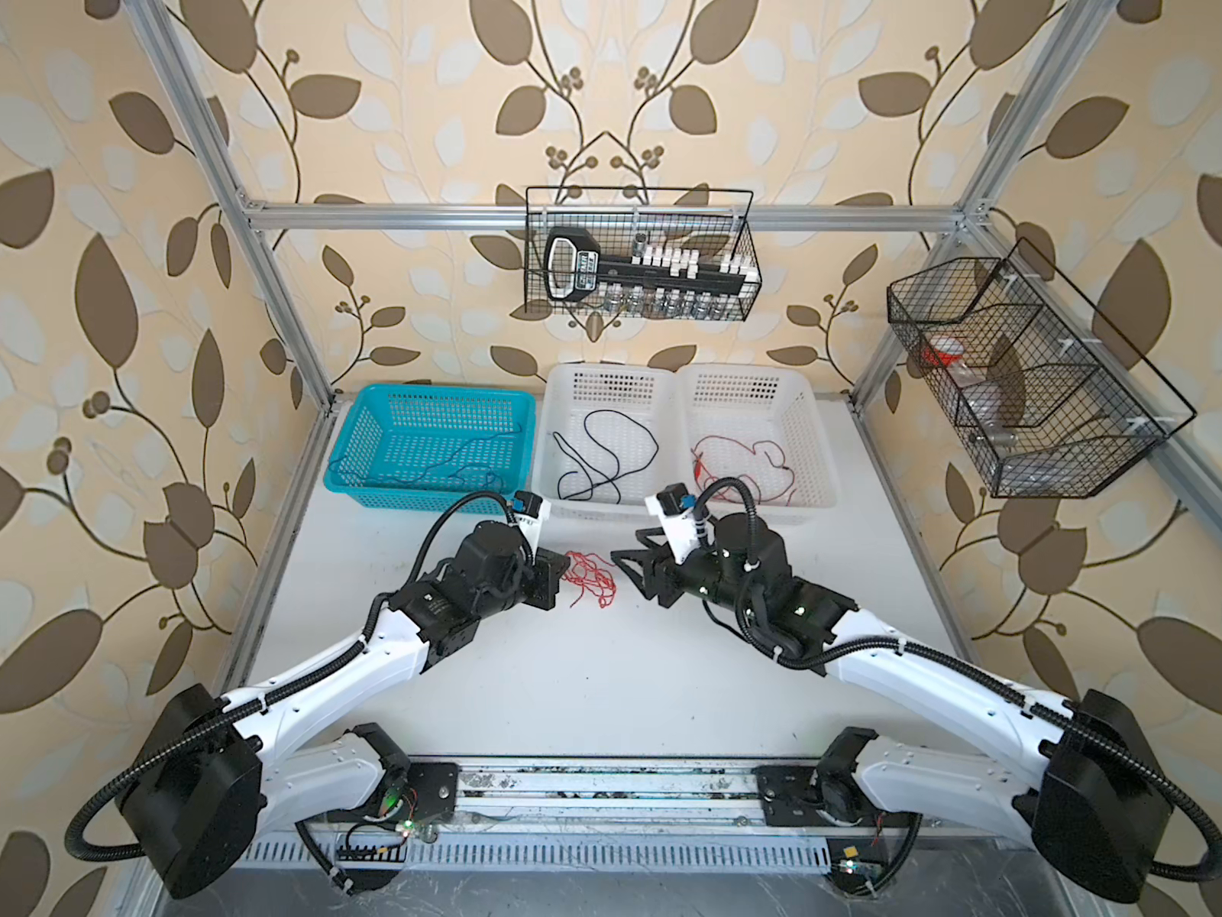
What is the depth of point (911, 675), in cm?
49.9
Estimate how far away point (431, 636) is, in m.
0.56
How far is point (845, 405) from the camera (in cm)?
121.8
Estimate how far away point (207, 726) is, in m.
0.41
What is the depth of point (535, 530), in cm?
72.8
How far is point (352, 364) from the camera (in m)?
1.20
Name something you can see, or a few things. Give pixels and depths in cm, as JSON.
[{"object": "blue cable", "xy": [461, 467], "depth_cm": 109.8}, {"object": "red capped container", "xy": [945, 351], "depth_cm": 81.8}, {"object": "teal plastic basket", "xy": [430, 448], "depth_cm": 113.7}]
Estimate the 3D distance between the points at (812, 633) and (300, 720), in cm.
47.4
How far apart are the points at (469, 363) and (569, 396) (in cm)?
22.6
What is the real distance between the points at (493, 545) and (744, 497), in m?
0.27
